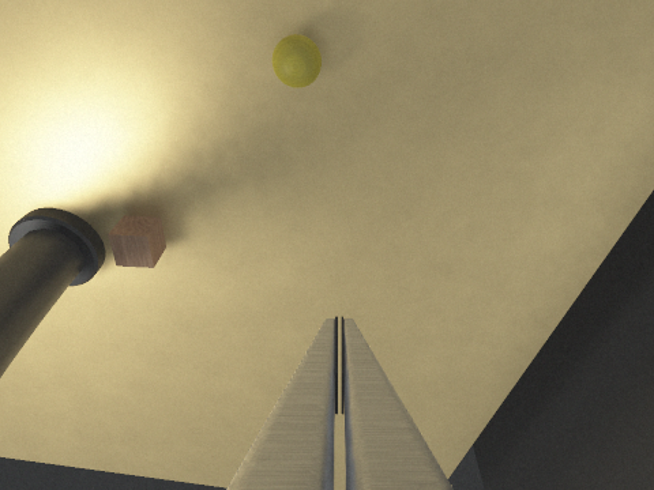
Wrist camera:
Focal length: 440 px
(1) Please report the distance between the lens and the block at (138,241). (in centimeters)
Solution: approx. 43.0 cm
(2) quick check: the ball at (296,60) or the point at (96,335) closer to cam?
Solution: the ball at (296,60)
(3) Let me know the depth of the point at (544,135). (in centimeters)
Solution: approx. 39.8 cm
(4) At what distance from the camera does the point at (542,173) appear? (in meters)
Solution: approx. 0.419 m
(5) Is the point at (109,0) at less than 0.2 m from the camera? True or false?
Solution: false
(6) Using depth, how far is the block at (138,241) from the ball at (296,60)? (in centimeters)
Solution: approx. 23.2 cm
